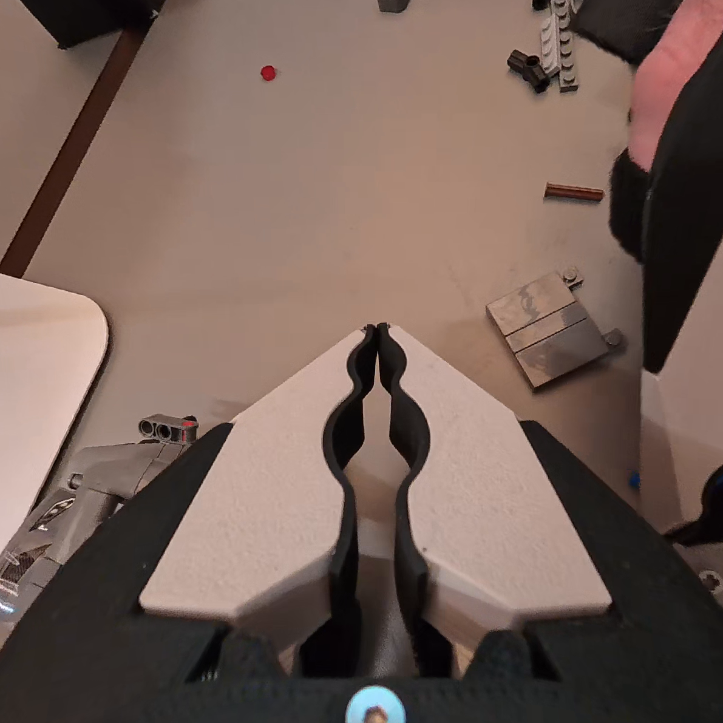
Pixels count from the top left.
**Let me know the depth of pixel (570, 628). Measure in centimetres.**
About 5.9 cm.

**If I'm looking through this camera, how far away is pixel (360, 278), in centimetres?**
About 22.6 cm.

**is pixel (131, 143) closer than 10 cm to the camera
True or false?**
False.

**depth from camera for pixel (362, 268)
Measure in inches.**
About 9.0 in.

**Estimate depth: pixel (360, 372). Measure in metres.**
About 0.123 m.

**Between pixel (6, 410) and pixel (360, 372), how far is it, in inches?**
About 8.4 in.

